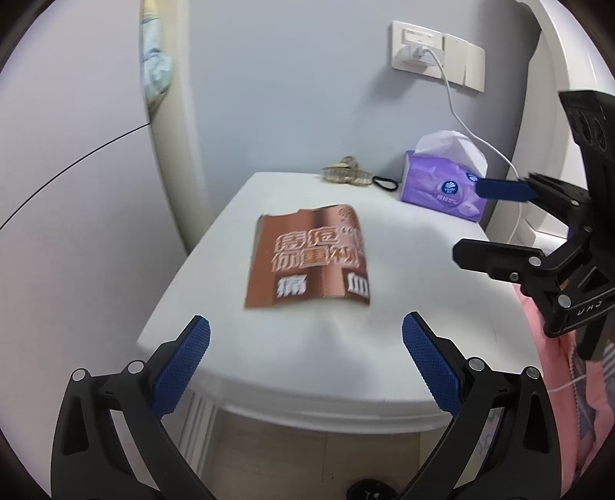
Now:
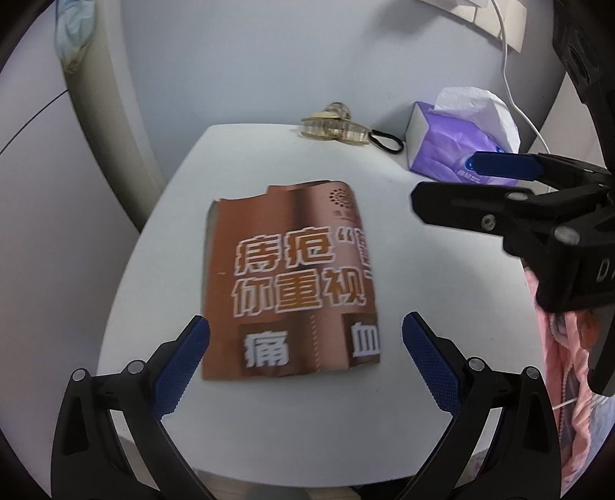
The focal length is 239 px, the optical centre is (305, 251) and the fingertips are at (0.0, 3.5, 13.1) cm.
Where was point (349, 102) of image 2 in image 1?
[356, 155]
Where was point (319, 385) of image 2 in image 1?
[325, 308]
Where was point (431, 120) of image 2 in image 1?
[412, 160]
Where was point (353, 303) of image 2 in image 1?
[350, 263]
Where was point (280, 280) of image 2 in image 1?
[304, 252]
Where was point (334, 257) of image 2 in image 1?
[339, 241]
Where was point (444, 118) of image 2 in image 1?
[424, 158]
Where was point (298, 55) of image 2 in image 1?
[319, 121]
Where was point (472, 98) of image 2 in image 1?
[441, 138]
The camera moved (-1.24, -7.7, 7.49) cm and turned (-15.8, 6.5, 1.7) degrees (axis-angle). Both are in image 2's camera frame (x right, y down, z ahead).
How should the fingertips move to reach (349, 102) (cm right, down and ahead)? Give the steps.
Same point in image 1: (356, 155)
Lens distortion: too large to triangulate
Estimated depth ≈ 24.9 cm
Right of the camera ≈ 5.5 cm
Down from the camera ≈ -18.3 cm
From the fingertips = (right, down, depth) - fingertips = (5.5, -18.3, 24.9) - (0.0, 3.5, 13.1) = (5.5, -21.8, 11.8) cm
Would closing now pinch that exact spot? no
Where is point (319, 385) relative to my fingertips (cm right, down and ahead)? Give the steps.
Same point in image 1: (325, 308)
Lens distortion: too large to triangulate
Estimated depth ≈ 11.8 cm
Right of the camera ≈ 0.8 cm
Down from the camera ≈ 7.5 cm
From the fingertips = (right, down, depth) - fingertips = (0.8, 7.5, 11.8) - (0.0, 3.5, 13.1) = (0.8, 4.0, -1.3) cm
Would closing now pinch that exact spot? no
